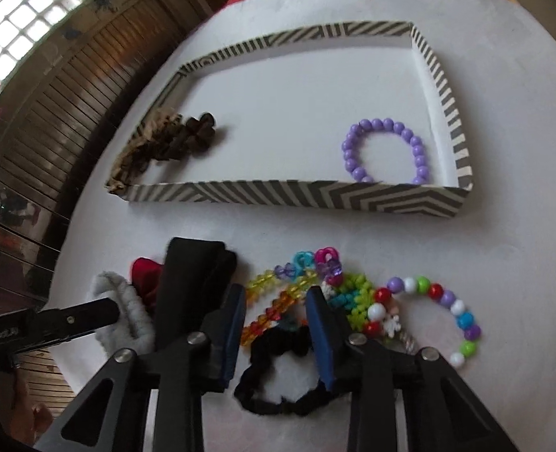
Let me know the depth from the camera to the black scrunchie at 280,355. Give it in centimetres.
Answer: roughly 13.5 cm
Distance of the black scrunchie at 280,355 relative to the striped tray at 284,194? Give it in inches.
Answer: roughly 4.0 in
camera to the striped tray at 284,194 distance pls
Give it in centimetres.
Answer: roughly 15.2 cm
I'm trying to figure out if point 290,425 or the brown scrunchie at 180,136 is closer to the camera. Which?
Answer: point 290,425
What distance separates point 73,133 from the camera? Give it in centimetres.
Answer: roughly 36.4 cm
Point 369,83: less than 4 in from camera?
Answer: no
